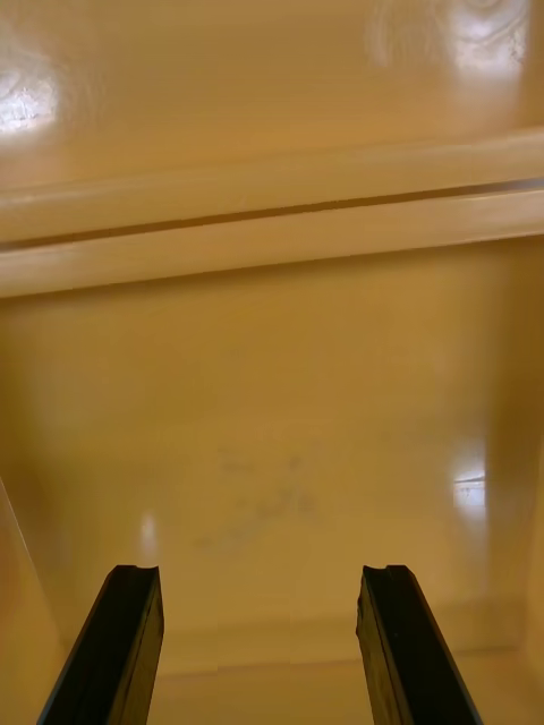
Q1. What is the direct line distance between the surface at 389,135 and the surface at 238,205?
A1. Close to 9.6 centimetres.

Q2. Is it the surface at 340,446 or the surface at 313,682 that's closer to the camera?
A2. the surface at 340,446

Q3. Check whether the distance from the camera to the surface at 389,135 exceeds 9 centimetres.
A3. Yes.

